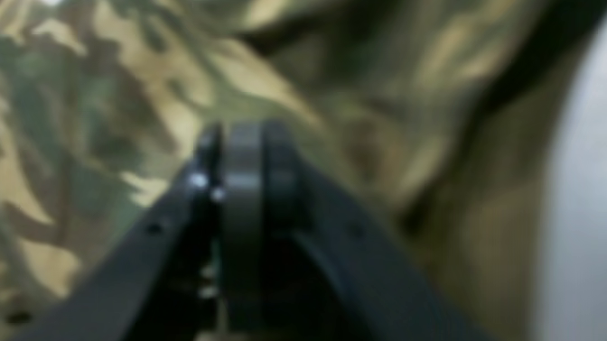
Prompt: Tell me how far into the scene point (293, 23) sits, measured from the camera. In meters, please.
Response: ~0.177 m

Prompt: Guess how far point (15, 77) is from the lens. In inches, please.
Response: ~7.8 in

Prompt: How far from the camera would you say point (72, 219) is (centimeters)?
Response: ~17.4 cm

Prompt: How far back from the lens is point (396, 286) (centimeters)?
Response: ~7.3 cm

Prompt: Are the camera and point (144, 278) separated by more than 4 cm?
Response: yep

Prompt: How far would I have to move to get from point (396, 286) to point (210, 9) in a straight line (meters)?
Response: ~0.148 m

